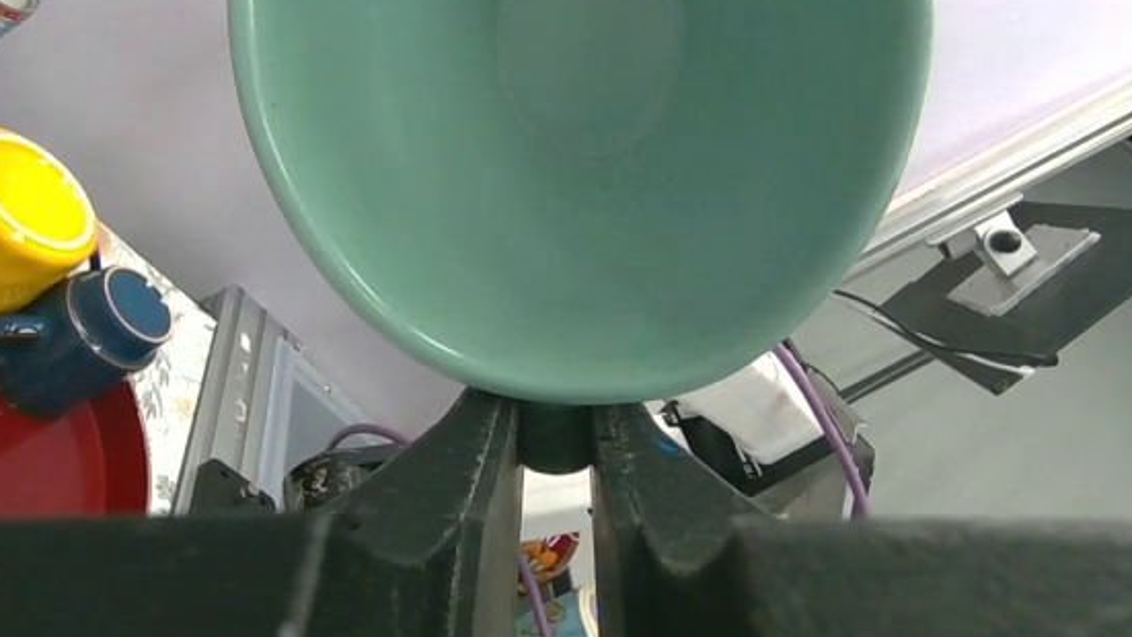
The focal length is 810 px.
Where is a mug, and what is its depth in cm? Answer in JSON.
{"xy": [101, 323], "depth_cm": 42.3}
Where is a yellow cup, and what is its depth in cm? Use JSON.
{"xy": [7, 214], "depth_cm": 38.2}
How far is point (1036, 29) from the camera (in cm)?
68.8
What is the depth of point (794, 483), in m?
0.507
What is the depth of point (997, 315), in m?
0.740
